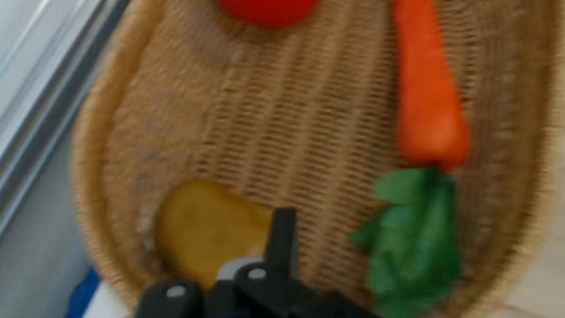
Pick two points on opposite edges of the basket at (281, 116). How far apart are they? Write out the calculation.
Actual size ~ 26.7 cm
Edges: (98, 78), (563, 99)
Size in pixels = sqrt((563 - 98)**2 + (99 - 78)**2) = 465 px
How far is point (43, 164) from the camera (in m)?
0.522
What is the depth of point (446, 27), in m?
0.438
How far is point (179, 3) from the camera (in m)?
0.434
